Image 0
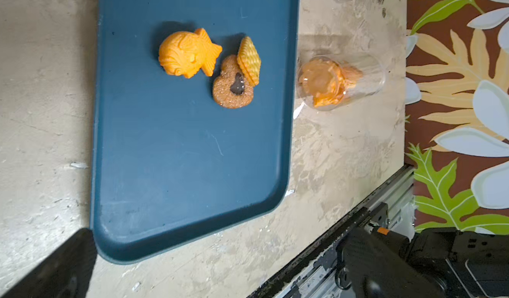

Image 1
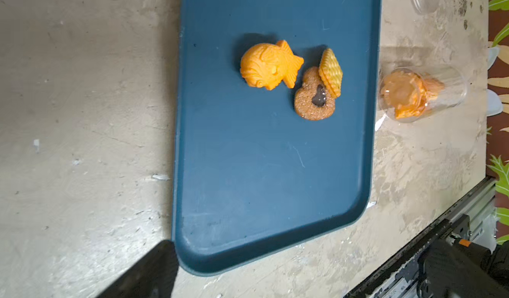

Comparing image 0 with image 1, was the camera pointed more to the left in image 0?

no

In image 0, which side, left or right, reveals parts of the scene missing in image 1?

right

